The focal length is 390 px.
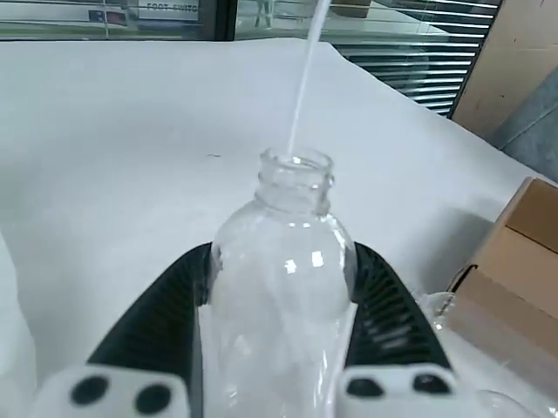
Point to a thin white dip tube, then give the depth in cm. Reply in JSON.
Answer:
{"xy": [304, 78], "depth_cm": 51.9}

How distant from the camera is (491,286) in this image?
23.0 cm

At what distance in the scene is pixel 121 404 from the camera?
6.8cm

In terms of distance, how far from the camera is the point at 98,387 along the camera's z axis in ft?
0.233

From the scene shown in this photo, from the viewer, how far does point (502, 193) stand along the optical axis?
402mm

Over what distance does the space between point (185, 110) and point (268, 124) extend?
3.52 inches

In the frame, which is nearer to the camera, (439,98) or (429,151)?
(429,151)

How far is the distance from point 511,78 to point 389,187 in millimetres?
631

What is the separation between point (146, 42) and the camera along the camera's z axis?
1.816 ft

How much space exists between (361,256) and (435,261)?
0.209 m

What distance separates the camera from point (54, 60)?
45.9cm

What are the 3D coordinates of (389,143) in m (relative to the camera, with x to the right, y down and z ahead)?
(0.115, -0.075, 0.447)

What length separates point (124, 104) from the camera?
1.340 feet

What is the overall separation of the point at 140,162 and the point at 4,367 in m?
0.188

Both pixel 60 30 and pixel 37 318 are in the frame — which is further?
pixel 60 30

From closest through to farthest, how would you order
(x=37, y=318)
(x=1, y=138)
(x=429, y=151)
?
(x=37, y=318) → (x=1, y=138) → (x=429, y=151)

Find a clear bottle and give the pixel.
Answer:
(279, 297)

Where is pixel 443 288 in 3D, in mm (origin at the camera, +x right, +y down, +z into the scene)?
(113, 58, 288)

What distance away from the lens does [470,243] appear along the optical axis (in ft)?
1.092
